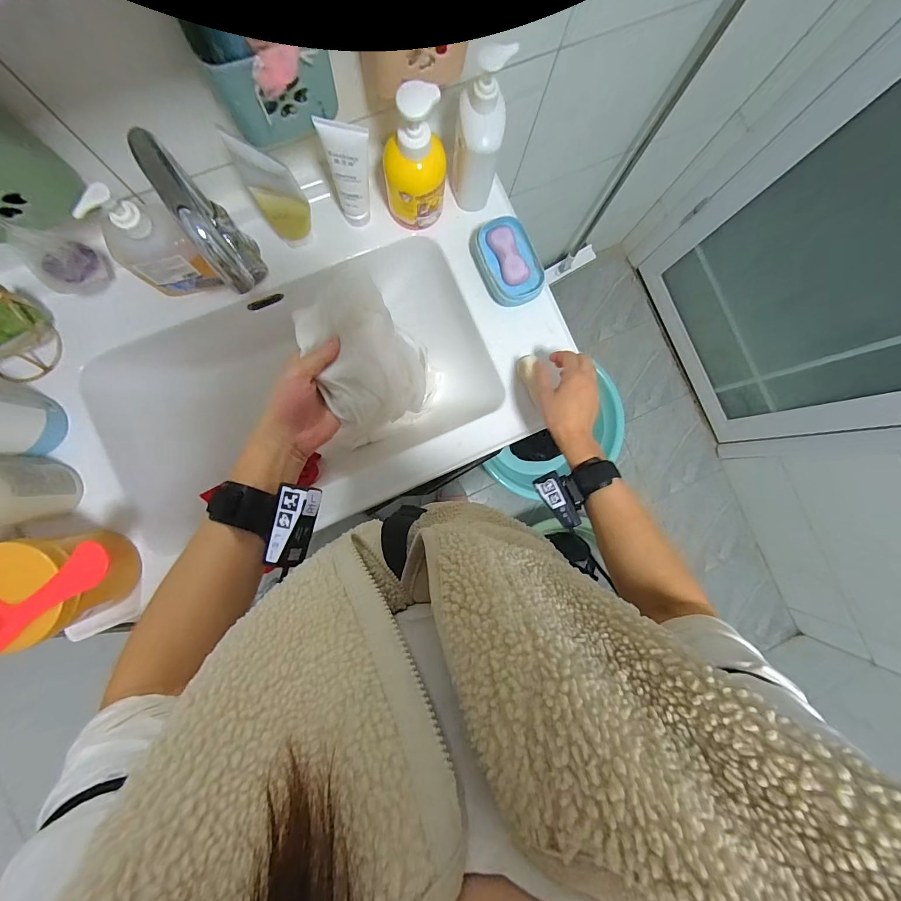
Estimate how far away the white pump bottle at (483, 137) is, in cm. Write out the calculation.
Endpoints: (494, 42), (465, 211)
True size: about 21.9 cm
Size in pixels = sqrt((494 - 465)^2 + (211 - 42)^2) = 171 px
Focal length: about 390 px
Distance = focal length * true size / size in pixels = 390 * 21.9 / 171 = 49.9 cm
